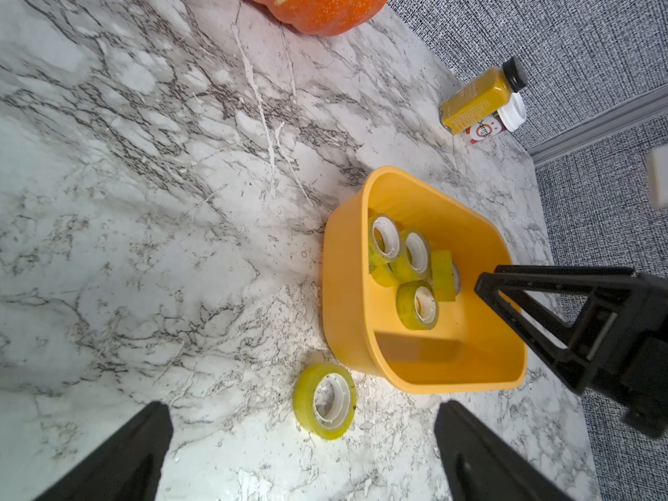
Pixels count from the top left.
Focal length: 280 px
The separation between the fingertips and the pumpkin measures 0.29 m.
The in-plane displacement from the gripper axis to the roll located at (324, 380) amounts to 0.02 m to the right and 0.09 m down.
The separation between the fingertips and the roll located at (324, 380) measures 0.13 m.
